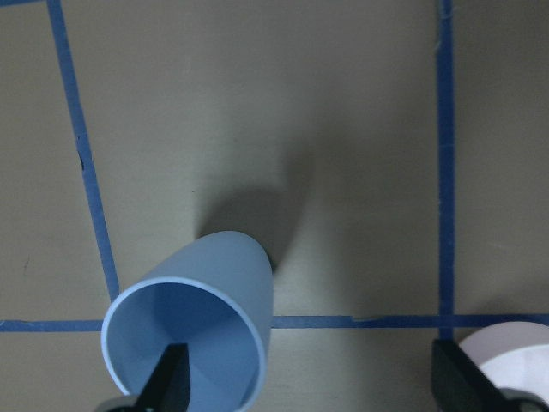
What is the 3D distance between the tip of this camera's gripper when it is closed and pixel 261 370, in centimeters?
3.4

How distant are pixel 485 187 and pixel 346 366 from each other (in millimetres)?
157

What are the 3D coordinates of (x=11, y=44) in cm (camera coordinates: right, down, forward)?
(-17.6, -10.8, 26.2)

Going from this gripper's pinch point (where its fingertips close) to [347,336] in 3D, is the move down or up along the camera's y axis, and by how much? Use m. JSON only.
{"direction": "down", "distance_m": 0.036}

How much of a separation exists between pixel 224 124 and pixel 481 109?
15.8 centimetres

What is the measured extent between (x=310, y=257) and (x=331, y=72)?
12.1 cm

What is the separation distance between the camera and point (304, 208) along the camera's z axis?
0.267 metres

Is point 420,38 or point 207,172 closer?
point 420,38

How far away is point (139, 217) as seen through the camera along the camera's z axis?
28.3 cm

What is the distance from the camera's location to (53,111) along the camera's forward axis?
0.888 ft

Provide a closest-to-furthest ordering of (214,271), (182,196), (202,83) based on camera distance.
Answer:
(214,271) → (202,83) → (182,196)

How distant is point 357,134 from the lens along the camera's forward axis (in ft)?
0.820

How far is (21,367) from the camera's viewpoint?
13.07 inches

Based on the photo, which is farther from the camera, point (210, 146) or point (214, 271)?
point (210, 146)

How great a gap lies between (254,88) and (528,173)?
17.7 cm

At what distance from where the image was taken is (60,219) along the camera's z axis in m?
0.291

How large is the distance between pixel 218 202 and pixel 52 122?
0.415ft

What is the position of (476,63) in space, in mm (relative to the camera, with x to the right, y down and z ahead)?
(117, -84, 232)

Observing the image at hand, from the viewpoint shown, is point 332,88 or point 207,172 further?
point 207,172

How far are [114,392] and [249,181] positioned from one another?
0.214 m

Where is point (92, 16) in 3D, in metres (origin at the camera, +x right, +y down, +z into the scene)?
(-0.117, -0.121, 0.252)

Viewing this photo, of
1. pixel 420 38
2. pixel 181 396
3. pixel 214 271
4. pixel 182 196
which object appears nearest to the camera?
pixel 181 396

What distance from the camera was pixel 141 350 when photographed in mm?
215

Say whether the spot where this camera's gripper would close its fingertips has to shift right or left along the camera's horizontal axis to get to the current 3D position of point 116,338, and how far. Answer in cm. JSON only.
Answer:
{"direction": "left", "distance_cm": 9.2}

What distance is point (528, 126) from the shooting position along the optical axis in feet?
0.777

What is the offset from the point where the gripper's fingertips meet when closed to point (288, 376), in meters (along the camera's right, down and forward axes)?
(-0.003, 0.070, 0.141)

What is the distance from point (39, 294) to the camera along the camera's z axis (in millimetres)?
311
